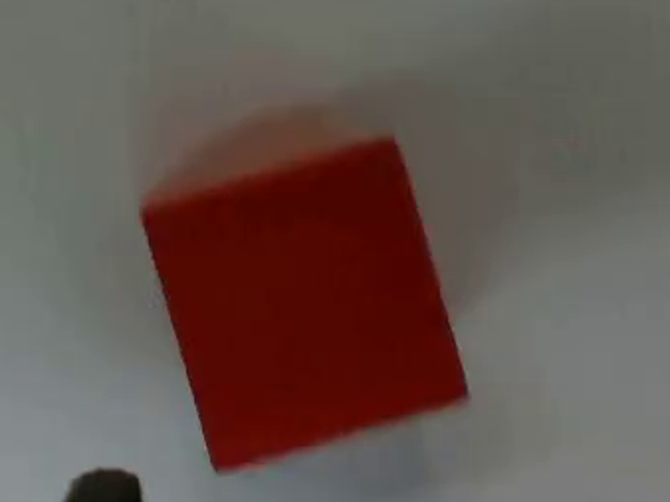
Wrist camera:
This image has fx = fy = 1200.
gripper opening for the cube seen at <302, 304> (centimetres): 4.5
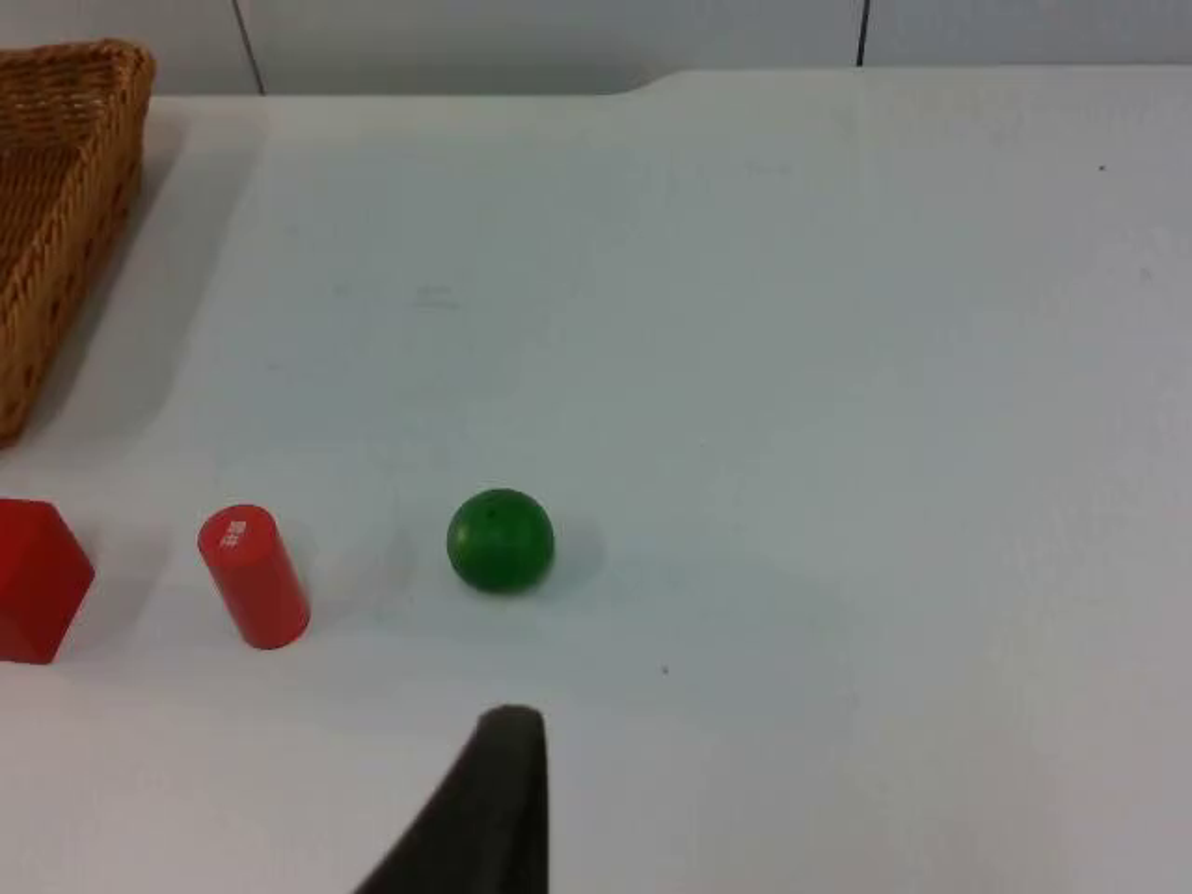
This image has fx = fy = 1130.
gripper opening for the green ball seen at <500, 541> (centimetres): 4.3
